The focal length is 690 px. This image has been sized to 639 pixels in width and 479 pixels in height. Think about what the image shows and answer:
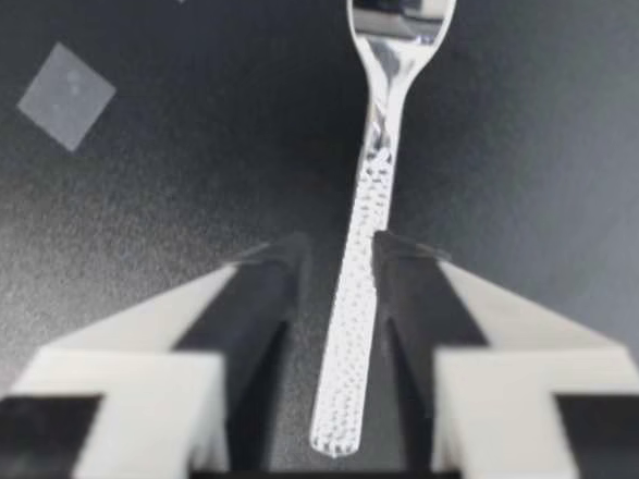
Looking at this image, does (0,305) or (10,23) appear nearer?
(10,23)

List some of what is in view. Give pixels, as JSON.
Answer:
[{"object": "fork", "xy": [375, 168]}]

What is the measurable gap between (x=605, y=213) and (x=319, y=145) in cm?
8.1

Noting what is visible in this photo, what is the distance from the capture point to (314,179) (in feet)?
0.62

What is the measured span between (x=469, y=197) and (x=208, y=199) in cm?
7.2

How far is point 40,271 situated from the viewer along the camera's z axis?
20.5 cm

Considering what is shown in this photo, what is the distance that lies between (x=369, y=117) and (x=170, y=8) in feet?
0.19

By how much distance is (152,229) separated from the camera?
7.80 inches

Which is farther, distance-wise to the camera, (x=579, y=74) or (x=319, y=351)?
(x=319, y=351)

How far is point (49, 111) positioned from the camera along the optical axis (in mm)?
188

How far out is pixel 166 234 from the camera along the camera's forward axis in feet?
0.65

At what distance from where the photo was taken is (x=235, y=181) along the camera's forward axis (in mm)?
192

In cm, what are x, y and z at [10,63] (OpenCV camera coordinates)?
(-8.1, -4.6, 18.4)

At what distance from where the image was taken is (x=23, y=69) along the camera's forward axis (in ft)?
0.60

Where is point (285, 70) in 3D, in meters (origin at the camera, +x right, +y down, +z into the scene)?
(-0.009, -0.044, 0.180)

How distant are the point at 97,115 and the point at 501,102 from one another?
10.7 cm

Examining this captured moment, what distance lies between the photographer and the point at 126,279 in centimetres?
20.4
